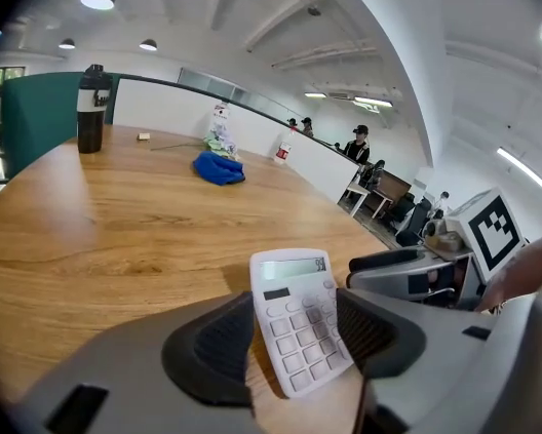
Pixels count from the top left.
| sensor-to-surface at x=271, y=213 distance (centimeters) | 34.6 |
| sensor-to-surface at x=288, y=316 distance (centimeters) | 13.8 |
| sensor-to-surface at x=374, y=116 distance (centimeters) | 366.8 |
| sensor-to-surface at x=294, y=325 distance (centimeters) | 13.2 |
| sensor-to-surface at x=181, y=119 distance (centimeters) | 58.9 |
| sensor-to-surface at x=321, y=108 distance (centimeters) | 468.2 |
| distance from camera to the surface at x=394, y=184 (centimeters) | 347.3 |
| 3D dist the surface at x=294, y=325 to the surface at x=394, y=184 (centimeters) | 490.2 |
